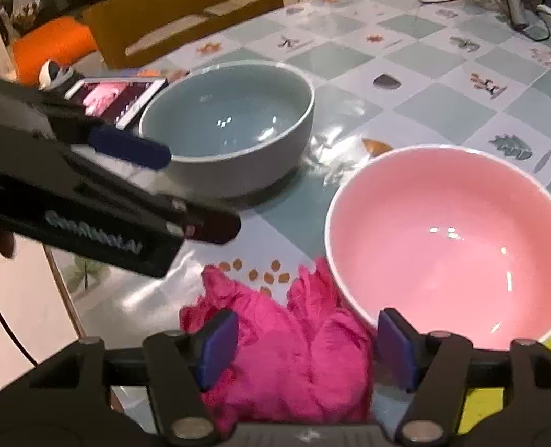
What depth would a depth sensor at the camera report for the spot at (x=378, y=262)?
Options: 58 cm | 27 cm
27 cm

In this image, which is closer: the spot at (x=171, y=203) or the spot at (x=394, y=133)?
Options: the spot at (x=394, y=133) | the spot at (x=171, y=203)
the spot at (x=171, y=203)

Give me the range from the camera to the spot at (x=67, y=295).
Options: 21 cm | 32 cm
32 cm

Range to the spot at (x=294, y=257)?
Options: 31 cm | 8 cm | 15 cm | 62 cm
31 cm

Who is nearer to the camera, the spot at (x=100, y=121) or the spot at (x=391, y=58)?
Options: the spot at (x=391, y=58) | the spot at (x=100, y=121)
the spot at (x=100, y=121)

How far apart are the spot at (x=394, y=133) and the spot at (x=171, y=203) in real space, point to point?
Options: 48 cm | 30 cm | 19 cm | 12 cm
30 cm

